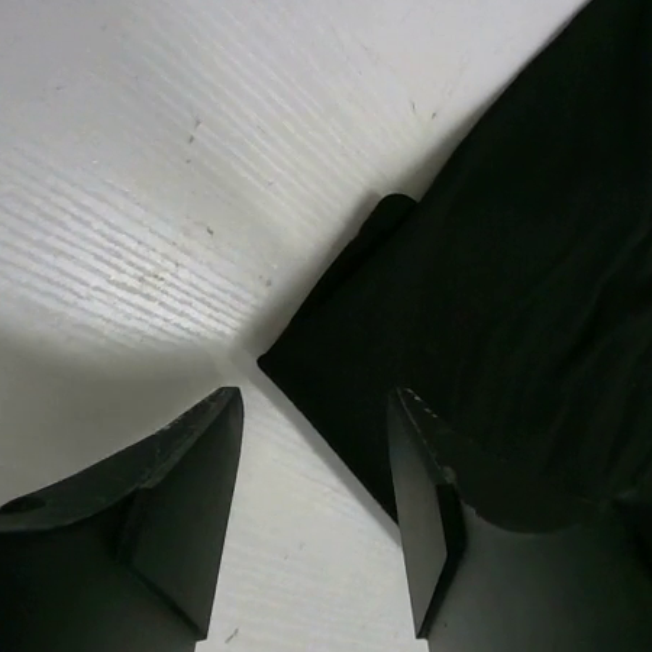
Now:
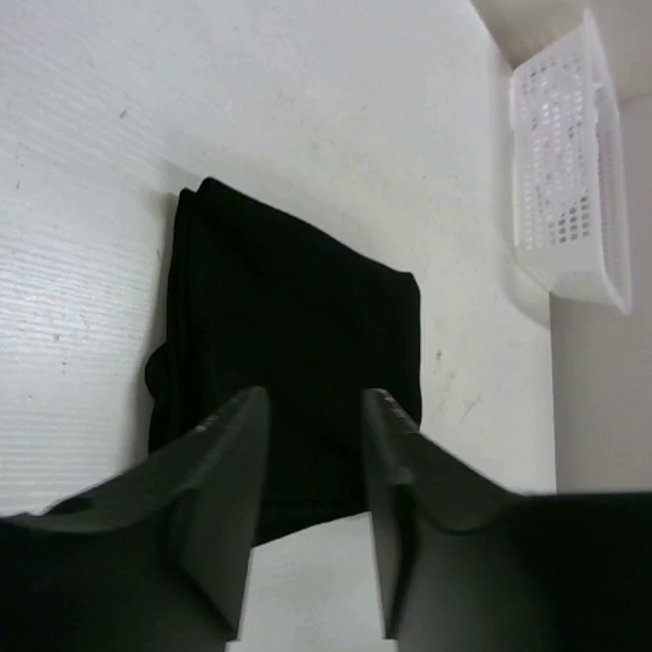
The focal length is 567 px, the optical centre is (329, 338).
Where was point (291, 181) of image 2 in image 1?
hidden
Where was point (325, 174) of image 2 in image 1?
hidden
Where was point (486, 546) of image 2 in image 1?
on the gripper
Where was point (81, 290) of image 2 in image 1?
out of view
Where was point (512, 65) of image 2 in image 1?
out of view
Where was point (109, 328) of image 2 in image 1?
out of view
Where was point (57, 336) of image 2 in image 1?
out of view
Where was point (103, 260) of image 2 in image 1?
out of view
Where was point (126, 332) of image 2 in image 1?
out of view
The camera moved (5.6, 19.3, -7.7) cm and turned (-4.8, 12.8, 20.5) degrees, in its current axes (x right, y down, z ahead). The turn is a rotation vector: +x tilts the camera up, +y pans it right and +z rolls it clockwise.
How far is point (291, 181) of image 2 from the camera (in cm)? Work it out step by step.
In image 1: hidden, so can't triangulate
Depth by eye ≈ 34.9 cm
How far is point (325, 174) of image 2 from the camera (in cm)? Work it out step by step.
In image 1: hidden, so can't triangulate
Depth by eye ≈ 37.9 cm
